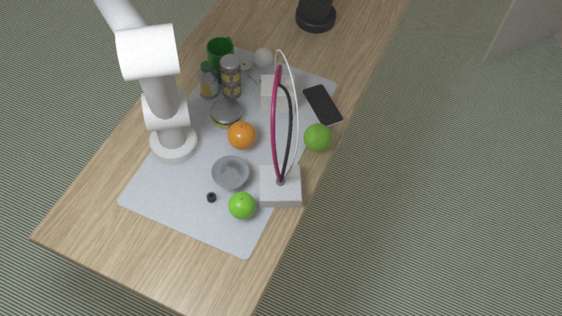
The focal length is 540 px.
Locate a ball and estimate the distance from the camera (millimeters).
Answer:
(263, 57), 1510 millimeters

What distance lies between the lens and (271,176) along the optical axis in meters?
1.316

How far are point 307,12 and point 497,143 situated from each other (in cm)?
107.0

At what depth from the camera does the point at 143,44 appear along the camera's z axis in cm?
93.7

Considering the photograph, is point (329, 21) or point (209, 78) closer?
point (209, 78)

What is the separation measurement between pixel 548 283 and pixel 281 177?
1171 millimetres

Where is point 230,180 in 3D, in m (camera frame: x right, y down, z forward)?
(-0.126, 0.056, 1.343)

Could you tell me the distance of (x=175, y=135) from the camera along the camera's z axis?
130.7 cm

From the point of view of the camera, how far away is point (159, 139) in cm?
134.4

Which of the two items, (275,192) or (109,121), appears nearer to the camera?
(275,192)

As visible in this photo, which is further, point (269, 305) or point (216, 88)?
point (269, 305)

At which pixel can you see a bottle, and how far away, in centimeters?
(207, 81), 141.8 centimeters

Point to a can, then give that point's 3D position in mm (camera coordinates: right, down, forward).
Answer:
(225,113), at (-147, -119, 1417)

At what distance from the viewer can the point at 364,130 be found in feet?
7.212

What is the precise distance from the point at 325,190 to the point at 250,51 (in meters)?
0.679

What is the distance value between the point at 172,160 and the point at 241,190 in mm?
190

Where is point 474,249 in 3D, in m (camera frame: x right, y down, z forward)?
(0.696, 0.328, 1.928)

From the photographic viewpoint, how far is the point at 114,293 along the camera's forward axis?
1.794m

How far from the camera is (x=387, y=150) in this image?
2148 mm

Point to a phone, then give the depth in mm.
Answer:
(322, 105), 1477 mm

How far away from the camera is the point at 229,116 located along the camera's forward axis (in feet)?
4.634
